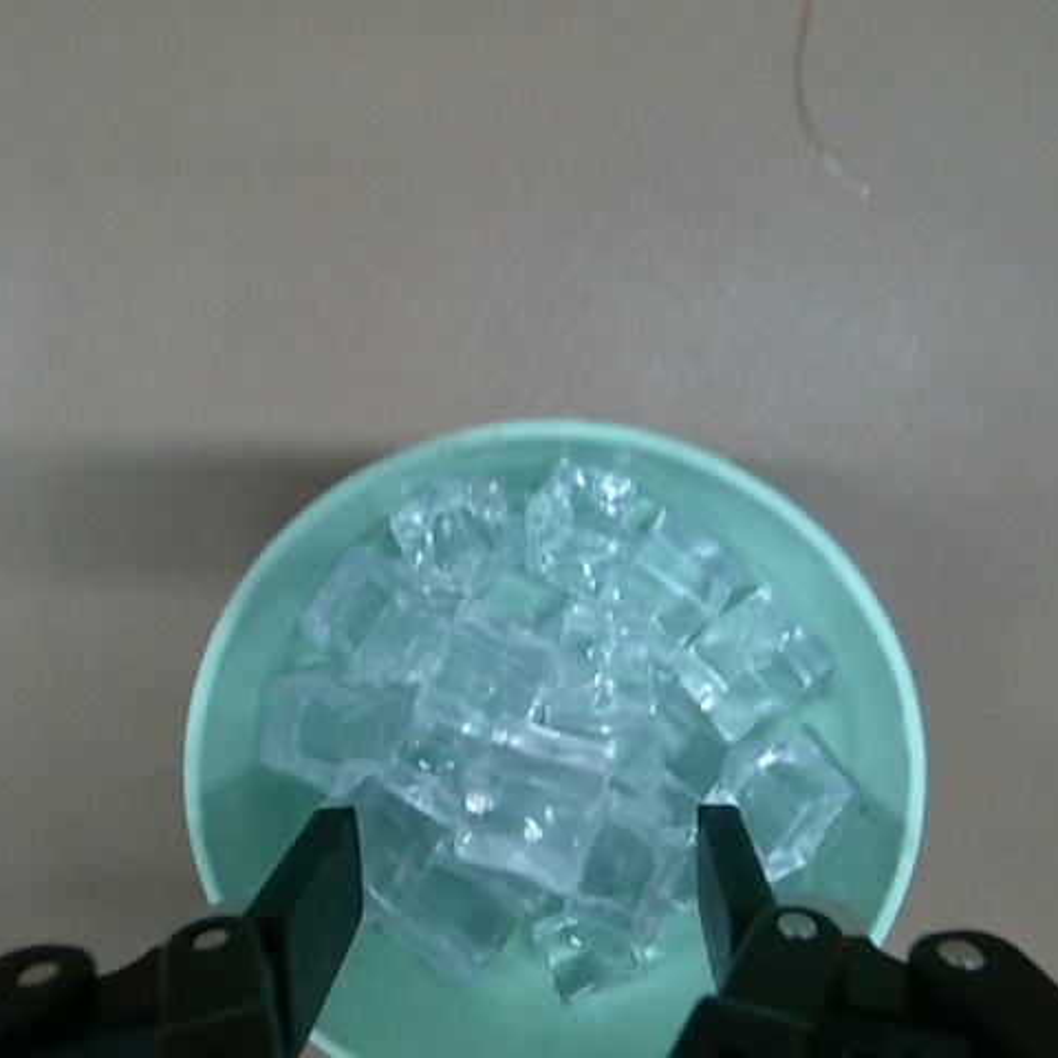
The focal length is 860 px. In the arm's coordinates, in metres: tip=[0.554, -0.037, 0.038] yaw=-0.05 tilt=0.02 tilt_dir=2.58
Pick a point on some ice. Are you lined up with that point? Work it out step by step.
Ice: at (558, 708)
Going straight down, the gripper lands at: (531, 809)
Gap right in the image ~ 0.006 m
Gap up in the image ~ 0.021 m
Image right, in the arm's axes = (cos(yaw), sin(yaw)) = (cos(-0.05), sin(-0.05)) = (0.999, -0.050)
Image up, in the arm's axes = (-sin(yaw), cos(yaw)) = (0.050, 0.999)
Move = gap right * image right + gap up * image up = 0.006 * (0.999, -0.050) + 0.021 * (0.050, 0.999) = (0.007, 0.021) m
Target = tip + move = (0.554, -0.037) + (0.007, 0.021) = (0.561, -0.016) m
Distance to move = sqrt(0.007**2 + 0.021**2) = 0.022 m
Lined up (within 0.02 m)? 0.022 >= 0.02, so no
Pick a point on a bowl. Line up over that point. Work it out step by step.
Bowl: at (225, 686)
Going straight down, the gripper lands at: (531, 809)
Gap right in the image ~ -0.056 m
Gap up in the image ~ 0.031 m
Image right, in the arm's axes = (cos(yaw), sin(yaw)) = (cos(-0.05), sin(-0.05)) = (0.999, -0.050)
Image up, in the arm's axes = (-sin(yaw), cos(yaw)) = (0.050, 0.999)
Move = gap right * image right + gap up * image up = -0.056 * (0.999, -0.050) + 0.031 * (0.050, 0.999) = (-0.054, 0.034) m
Target = tip + move = (0.554, -0.037) + (-0.054, 0.034) = (0.500, -0.003) m
Distance to move = sqrt((-0.054)**2 + 0.034**2) = 0.064 m
Lined up already (within 0.02 m)? 0.064 >= 0.02, so no
